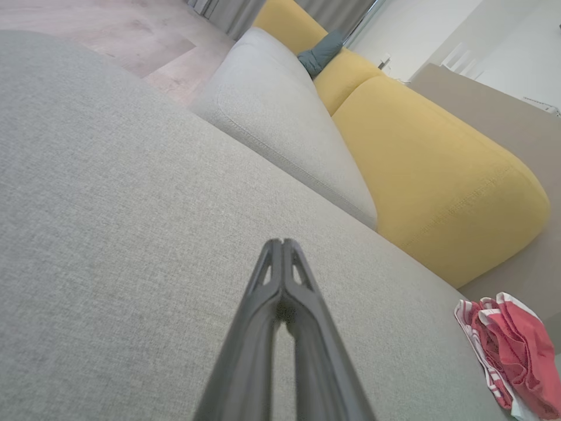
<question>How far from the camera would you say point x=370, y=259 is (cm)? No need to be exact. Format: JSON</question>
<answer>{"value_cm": 42}</answer>
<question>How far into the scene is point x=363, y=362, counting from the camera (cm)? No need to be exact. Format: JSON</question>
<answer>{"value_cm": 26}</answer>
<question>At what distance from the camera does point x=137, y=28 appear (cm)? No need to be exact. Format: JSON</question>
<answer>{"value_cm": 161}</answer>
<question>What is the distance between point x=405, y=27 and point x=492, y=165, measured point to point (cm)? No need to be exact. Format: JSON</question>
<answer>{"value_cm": 209}</answer>
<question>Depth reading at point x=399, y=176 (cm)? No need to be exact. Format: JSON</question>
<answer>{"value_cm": 90}</answer>
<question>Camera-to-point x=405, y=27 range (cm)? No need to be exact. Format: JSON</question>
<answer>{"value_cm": 224}</answer>
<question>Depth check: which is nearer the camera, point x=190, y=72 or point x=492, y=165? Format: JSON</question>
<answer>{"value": "point x=492, y=165"}</answer>
